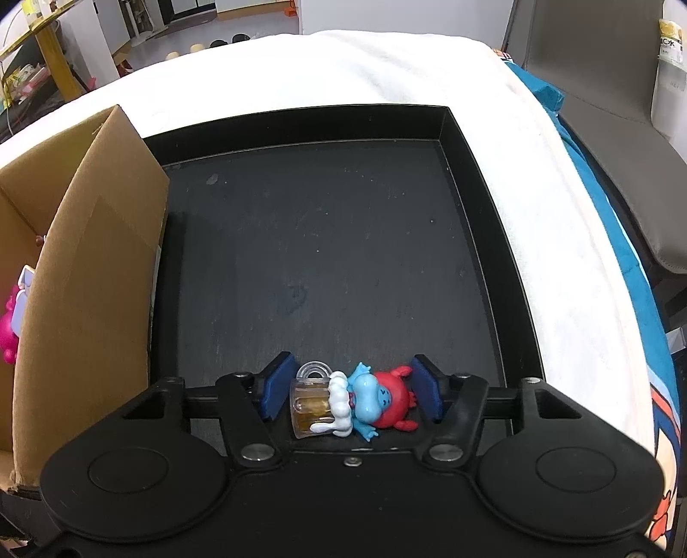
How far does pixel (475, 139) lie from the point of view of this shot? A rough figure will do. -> 24 centimeters.
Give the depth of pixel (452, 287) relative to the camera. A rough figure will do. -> 18 centimeters.
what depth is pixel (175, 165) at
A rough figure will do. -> 23 centimeters.
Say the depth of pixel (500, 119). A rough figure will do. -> About 26 centimeters from the camera.
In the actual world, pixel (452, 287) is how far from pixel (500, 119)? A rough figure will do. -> It's about 20 centimeters.
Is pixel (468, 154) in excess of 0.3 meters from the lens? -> No.
